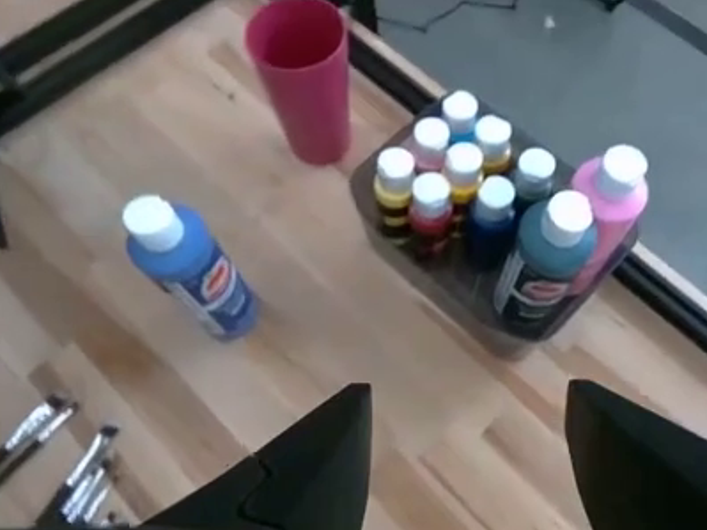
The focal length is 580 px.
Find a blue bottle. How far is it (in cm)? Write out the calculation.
Position in the image: (174, 250)
Edges: (165, 290), (214, 241)
Apparent size = √((214 − 165)² + (290 − 241)²) = 69 px
Real size ≈ 4.5 cm
Distance from the camera = focal length × real size ÷ apparent size = 580 × 4.5 ÷ 69 = 37.8 cm
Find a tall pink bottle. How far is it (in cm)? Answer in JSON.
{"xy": [608, 179], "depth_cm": 35.1}
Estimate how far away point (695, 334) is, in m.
0.482
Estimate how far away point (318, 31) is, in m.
0.462
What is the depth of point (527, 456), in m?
0.449
